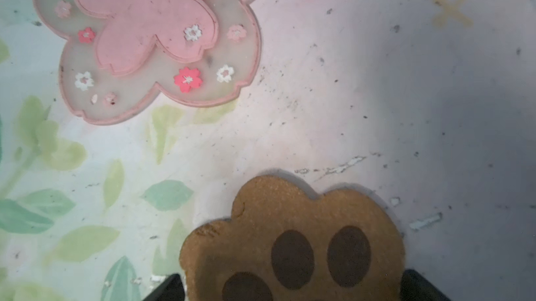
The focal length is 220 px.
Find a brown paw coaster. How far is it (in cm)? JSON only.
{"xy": [293, 258], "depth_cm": 10.7}
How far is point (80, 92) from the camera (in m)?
0.132
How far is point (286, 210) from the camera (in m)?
0.111
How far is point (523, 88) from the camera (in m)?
0.111
